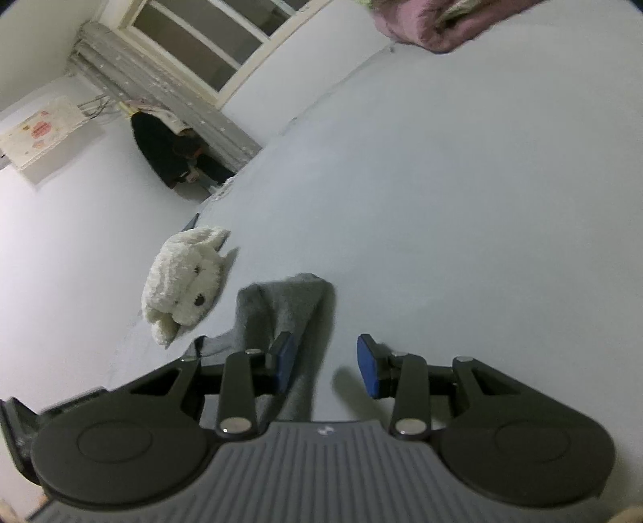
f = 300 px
### the depth at the spot at pixel (566, 377)? I need it in cm.
8.3 centimeters

### Determine the distance from the spot at pixel (517, 202) to the spot at pixel (566, 377). I need it in cm.
10.9 centimeters

### Please identify which of the spot at pixel (497, 411) and the spot at pixel (109, 288) is nearest the camera.
the spot at pixel (497, 411)

